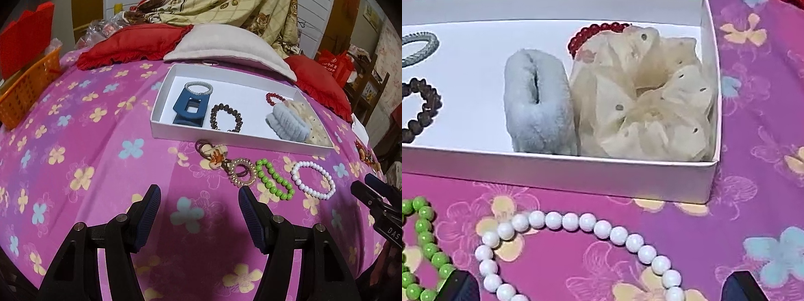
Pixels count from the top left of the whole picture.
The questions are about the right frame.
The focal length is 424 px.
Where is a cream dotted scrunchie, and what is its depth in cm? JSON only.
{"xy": [645, 102], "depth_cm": 24.0}
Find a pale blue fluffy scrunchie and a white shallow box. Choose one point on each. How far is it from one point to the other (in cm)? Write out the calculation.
Pale blue fluffy scrunchie: pixel (539, 105), depth ≈ 21.7 cm
White shallow box: pixel (522, 167), depth ≈ 22.9 cm
Offset across the image ≈ 3.4 cm
Depth offset = 22.9 - 21.7 = 1.2 cm
Distance = √(offset across the image² + depth offset²) = √(3.4² + 1.2²) = 3.6 cm
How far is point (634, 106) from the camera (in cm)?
23.7
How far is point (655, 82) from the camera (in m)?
0.266
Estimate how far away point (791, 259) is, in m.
0.193
